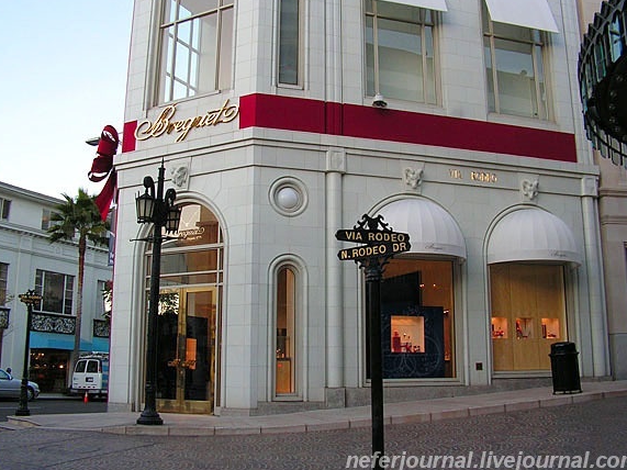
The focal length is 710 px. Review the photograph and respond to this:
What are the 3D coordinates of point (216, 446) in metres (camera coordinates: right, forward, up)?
(-1.52, 11.20, -3.33)

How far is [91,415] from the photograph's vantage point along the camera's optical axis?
15.8 metres

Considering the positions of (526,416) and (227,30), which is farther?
(227,30)

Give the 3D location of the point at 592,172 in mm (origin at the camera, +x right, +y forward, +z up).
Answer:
(7464, 18960, 1660)

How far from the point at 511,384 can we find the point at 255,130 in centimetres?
863

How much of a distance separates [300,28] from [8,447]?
11312 millimetres

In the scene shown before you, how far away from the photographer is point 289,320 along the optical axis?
52.2ft

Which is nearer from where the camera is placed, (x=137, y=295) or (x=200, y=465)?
(x=200, y=465)

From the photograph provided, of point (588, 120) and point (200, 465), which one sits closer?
point (200, 465)

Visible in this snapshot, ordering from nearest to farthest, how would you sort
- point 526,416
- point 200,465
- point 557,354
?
point 200,465 → point 526,416 → point 557,354

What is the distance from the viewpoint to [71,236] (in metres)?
39.6

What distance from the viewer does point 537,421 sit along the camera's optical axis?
1199 centimetres

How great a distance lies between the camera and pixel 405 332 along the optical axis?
16.9 meters

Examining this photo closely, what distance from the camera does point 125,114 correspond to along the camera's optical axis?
18278 millimetres

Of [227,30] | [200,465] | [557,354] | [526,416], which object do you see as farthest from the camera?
[227,30]

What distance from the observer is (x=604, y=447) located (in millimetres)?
9309

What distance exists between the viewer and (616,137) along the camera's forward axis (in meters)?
18.4

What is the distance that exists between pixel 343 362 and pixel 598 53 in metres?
9.00

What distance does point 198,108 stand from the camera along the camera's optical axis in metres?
17.2

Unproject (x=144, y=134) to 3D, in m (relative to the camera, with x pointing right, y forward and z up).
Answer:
(-4.25, 17.84, 2.53)

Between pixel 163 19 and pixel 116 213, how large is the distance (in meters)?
5.27

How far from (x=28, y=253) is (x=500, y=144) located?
3027 centimetres

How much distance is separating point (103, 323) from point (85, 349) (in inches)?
100
